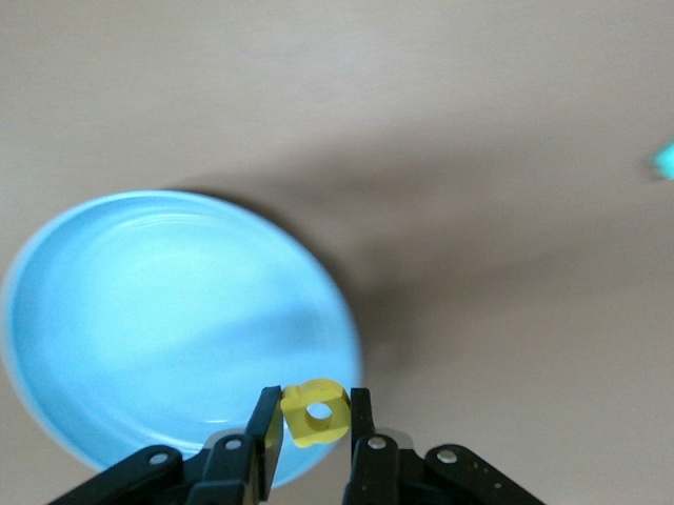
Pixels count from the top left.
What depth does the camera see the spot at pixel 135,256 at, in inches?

Roughly 8.9 in

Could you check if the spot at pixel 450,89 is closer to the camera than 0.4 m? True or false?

True

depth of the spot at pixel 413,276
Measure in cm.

Roughly 23.2 cm

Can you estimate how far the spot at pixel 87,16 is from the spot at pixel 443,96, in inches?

Roughly 7.0 in

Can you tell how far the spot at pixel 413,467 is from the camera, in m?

Roughly 0.113 m

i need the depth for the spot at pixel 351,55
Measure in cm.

Roughly 19.8 cm

